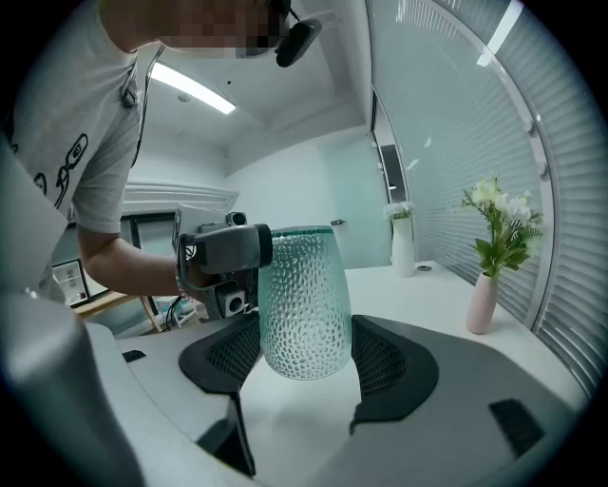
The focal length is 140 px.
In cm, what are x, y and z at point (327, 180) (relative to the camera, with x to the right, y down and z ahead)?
(34.7, -99.3, 208.1)

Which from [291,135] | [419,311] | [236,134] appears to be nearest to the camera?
[419,311]

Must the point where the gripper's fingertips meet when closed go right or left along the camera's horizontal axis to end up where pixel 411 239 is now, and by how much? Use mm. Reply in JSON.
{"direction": "right", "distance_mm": 434}

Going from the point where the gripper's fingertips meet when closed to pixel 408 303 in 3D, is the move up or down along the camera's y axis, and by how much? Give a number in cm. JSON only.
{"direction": "down", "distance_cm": 12.0}

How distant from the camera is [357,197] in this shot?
6.465 ft

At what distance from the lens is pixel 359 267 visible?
84.76 inches

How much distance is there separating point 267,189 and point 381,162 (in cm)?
194.2

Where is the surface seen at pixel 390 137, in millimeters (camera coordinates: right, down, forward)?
(1313, -1636, 1685)

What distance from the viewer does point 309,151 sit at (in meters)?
2.097

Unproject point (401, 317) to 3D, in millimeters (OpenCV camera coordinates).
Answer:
(251, 188, 308)

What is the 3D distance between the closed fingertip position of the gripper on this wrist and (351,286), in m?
0.490

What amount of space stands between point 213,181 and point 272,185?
1.342 metres

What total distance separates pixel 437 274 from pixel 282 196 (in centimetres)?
236.5

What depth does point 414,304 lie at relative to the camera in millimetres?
334

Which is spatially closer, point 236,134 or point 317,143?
point 317,143

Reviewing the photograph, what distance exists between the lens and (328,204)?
7.059 ft

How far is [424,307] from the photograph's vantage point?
12.16 inches

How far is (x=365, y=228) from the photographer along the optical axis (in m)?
2.015

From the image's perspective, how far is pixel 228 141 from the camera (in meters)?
2.537

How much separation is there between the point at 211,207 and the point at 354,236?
2.821 meters

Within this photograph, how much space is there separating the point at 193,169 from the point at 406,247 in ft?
10.867

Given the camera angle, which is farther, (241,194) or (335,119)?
(241,194)

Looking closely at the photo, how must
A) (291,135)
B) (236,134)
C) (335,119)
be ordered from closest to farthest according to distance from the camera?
(335,119)
(291,135)
(236,134)

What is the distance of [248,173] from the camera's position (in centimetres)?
259.0

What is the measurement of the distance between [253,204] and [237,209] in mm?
468

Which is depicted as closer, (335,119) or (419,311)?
(419,311)

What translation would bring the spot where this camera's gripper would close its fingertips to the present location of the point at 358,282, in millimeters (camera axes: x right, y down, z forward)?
(232, 103, 462)
